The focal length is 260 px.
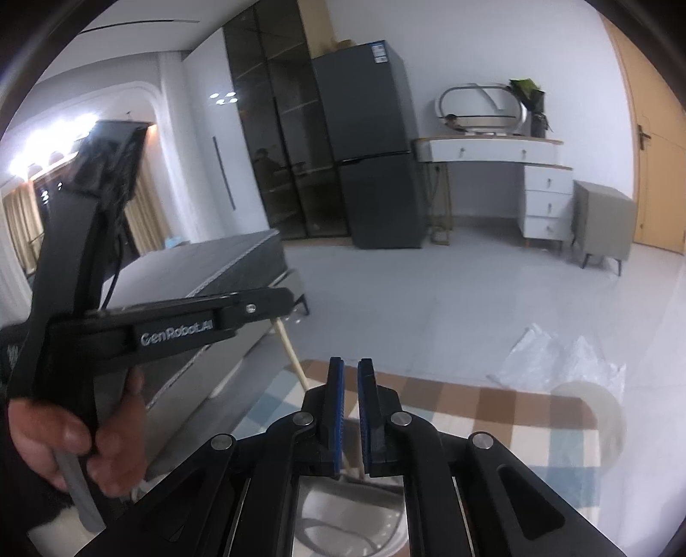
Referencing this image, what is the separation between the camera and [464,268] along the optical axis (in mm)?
1405

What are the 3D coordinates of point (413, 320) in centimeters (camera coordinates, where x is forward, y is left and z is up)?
(111.7, -27.5, -10.0)

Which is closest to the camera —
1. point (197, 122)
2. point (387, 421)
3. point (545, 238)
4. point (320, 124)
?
point (387, 421)

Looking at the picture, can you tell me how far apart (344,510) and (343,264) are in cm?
159.6

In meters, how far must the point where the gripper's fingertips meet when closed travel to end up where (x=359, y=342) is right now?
0.945

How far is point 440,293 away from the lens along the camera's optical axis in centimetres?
123.8

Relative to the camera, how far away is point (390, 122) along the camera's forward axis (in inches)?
50.28

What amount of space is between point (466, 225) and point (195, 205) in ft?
8.217

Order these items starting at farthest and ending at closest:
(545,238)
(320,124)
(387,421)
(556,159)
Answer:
1. (320,124)
2. (545,238)
3. (556,159)
4. (387,421)

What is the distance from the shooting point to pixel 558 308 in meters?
0.936

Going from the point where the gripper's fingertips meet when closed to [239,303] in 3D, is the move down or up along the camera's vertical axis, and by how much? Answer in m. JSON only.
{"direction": "up", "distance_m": 0.033}

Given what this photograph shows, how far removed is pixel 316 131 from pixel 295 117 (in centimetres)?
20.9

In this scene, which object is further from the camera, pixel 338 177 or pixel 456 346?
pixel 338 177

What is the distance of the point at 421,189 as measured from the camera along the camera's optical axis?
161.1 centimetres

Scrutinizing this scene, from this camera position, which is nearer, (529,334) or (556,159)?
(529,334)

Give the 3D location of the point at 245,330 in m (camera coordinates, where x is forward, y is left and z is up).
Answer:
(0.932, 0.389, -0.123)

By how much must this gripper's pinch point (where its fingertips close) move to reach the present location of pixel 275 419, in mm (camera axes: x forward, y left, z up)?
(274, 128, -170)

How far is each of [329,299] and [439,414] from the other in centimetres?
107.5

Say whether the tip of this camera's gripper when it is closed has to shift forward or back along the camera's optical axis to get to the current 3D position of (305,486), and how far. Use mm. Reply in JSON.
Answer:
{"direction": "forward", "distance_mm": 75}

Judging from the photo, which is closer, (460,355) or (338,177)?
(460,355)

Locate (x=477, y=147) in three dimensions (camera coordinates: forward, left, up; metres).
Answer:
(1.208, -0.731, 0.862)

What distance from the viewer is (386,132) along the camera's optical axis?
1.325m

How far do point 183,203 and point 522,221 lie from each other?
2.998 m

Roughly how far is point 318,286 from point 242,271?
0.646 m

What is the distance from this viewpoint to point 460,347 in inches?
36.27

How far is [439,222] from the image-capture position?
6.435ft

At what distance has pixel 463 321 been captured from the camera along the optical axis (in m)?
1.033
